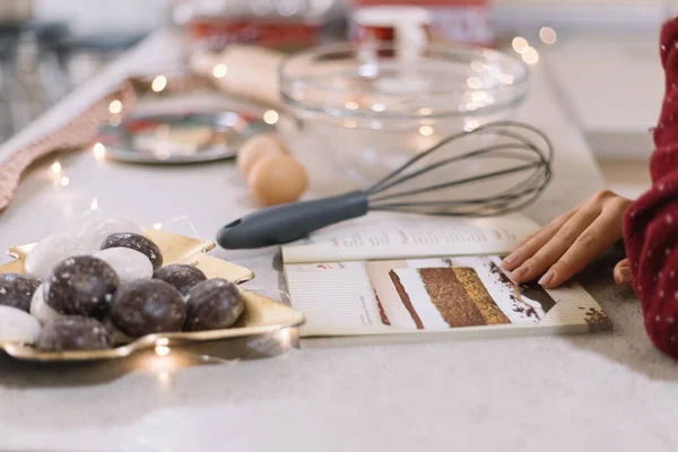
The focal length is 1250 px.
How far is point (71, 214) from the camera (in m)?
1.06
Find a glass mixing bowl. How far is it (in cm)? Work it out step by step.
Pixel: (393, 100)
Endpoints: (280, 127), (527, 81)
Size in the image = √((527 - 280)² + (127 - 81)²) = 251 px
Real size ≈ 24.1 cm
Distance = focal length × real size / size in the image = 1250 × 24.1 / 251 = 120.0 cm
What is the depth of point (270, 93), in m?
1.38
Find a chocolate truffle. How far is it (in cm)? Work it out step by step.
Pixel: (80, 286)
Endpoints: (43, 294), (118, 279)
Size in the image = √((118 - 43)² + (294 - 279)²) = 76 px
Real size ≈ 4.8 cm
Distance = focal length × real size / size in the image = 1250 × 4.8 / 76 = 78.9 cm
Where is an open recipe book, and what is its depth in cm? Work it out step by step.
Pixel: (425, 281)
Endpoints: (285, 268), (599, 306)
Size in the image = √((599 - 285)² + (306 - 268)²) = 316 px
Real size ≈ 23.0 cm
Distance = focal length × real size / size in the image = 1250 × 23.0 / 316 = 91.0 cm
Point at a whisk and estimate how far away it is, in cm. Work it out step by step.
Pixel: (420, 189)
Endpoints: (217, 241), (552, 153)
Size in the image = √((552 - 217)² + (241 - 153)²) = 346 px
Real size ≈ 30.2 cm
Distance = focal length × real size / size in the image = 1250 × 30.2 / 346 = 109.1 cm
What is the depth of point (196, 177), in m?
1.16
